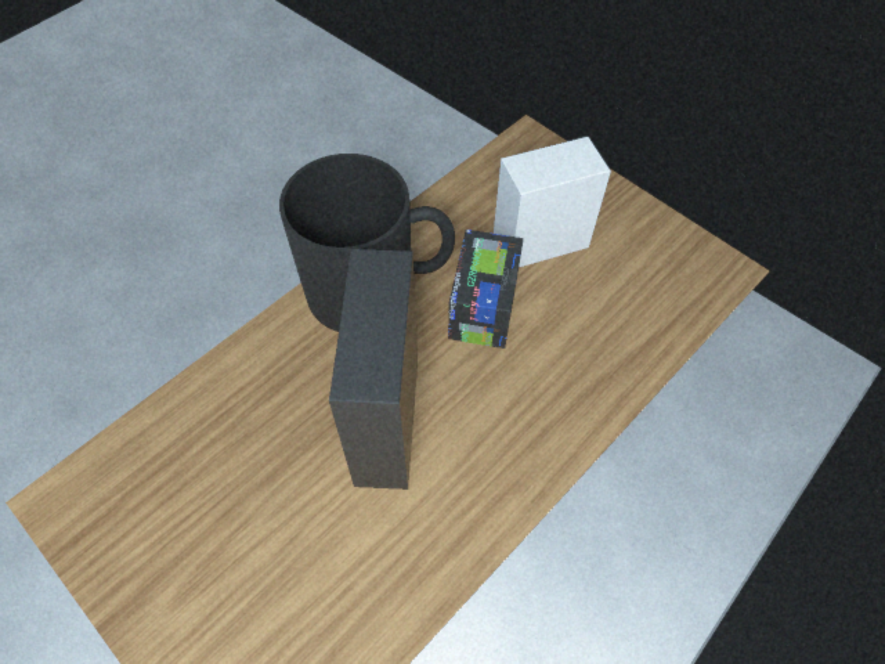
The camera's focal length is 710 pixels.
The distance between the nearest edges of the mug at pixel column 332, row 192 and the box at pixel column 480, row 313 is 0.6 centimetres.
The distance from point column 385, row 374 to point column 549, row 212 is 22.3 centimetres.
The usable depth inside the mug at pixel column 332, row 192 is 9.9 centimetres.
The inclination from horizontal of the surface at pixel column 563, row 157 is 0°.
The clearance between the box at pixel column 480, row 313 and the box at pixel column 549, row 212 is 0.7 centimetres.
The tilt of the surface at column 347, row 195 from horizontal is 89°.
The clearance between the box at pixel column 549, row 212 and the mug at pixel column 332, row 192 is 4.9 centimetres.
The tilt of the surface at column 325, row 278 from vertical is 1°.
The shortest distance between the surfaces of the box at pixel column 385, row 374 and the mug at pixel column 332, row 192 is 2.1 centimetres.
